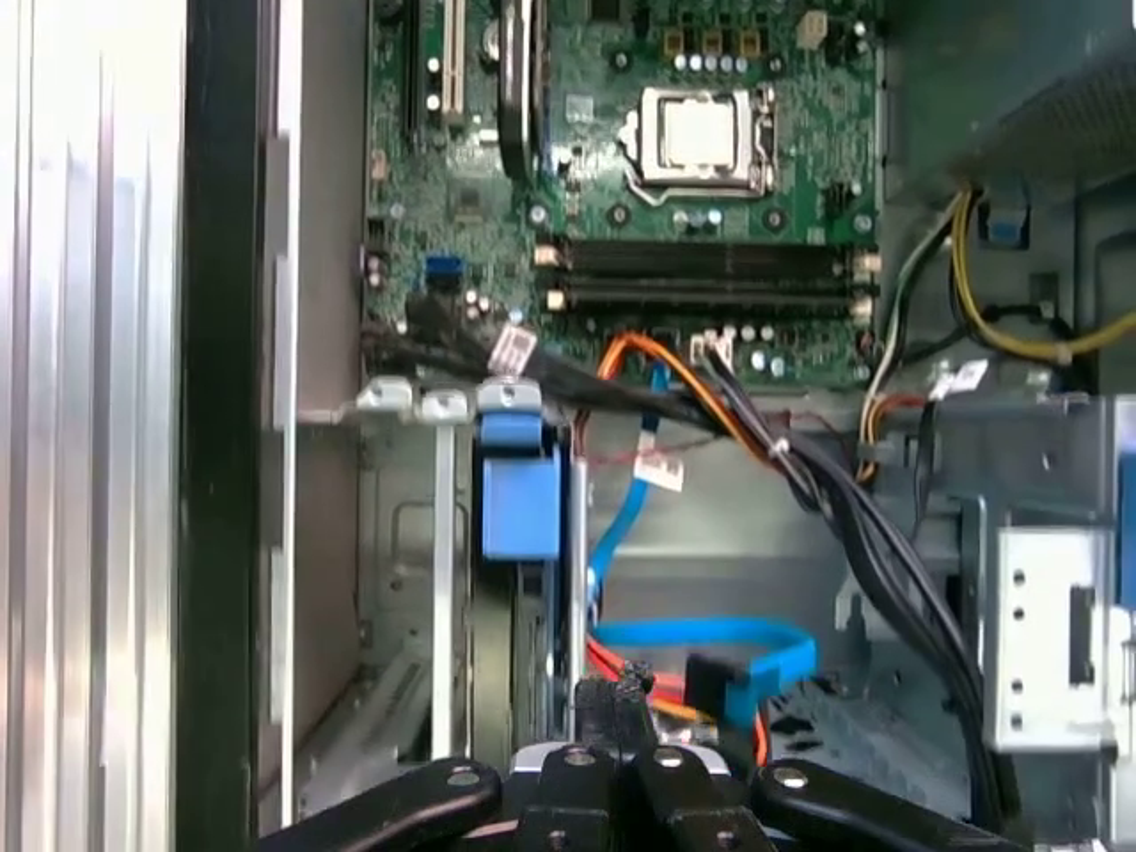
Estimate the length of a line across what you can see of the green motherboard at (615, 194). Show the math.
Real size ≈ 24.5 cm
Edge pixels: (366, 194), (875, 194)
Size in the image = 875 − 366 = 509 px
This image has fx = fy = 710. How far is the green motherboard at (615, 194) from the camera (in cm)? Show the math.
Depth = focal length × real size / size in the image = 710 × 24.5 / 509 = 34.2 cm
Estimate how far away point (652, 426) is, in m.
0.296
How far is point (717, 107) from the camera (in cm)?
33.2
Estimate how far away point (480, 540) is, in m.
0.197
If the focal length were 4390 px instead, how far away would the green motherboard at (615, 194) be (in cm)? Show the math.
Depth = focal length × real size / size in the image = 4390 × 24.5 / 509 = 211.3 cm
